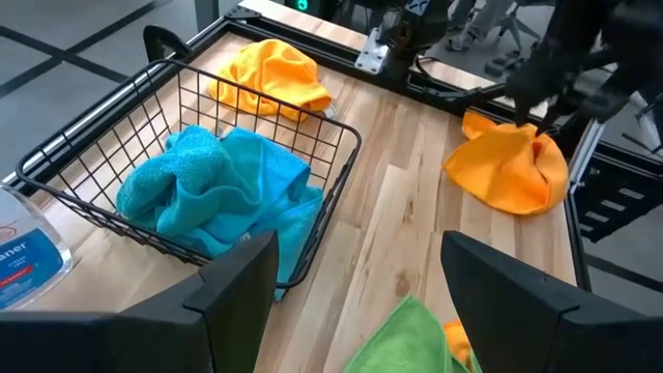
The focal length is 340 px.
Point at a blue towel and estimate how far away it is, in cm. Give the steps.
Position in the image: (219, 192)
Edges: (148, 159), (312, 227)
Size in pixels = sqrt((312 - 148)^2 + (227 - 159)^2) = 178 px
Actual size: about 19.5 cm
Depth = focal length * actual size / size in pixels = 340 * 19.5 / 178 = 37.2 cm
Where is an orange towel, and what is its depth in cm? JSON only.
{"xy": [513, 171], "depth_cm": 53.0}
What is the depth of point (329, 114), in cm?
61.9
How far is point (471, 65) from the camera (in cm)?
259.1
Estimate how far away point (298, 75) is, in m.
0.60
